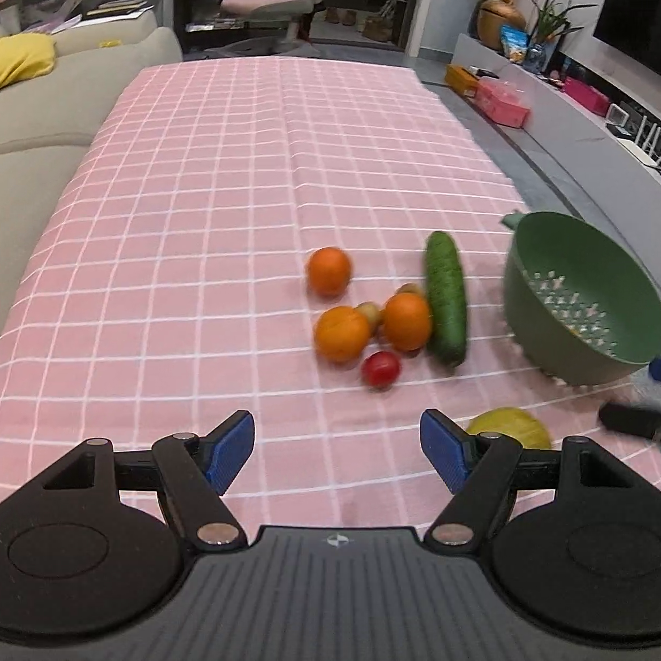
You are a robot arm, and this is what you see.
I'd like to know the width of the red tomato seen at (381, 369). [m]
Approx. 0.033 metres
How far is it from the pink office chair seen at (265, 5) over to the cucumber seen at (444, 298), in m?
Approx. 1.984 metres
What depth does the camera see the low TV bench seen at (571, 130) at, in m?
Approx. 1.476 metres
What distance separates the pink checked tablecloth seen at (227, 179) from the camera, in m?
Approx. 0.450 metres
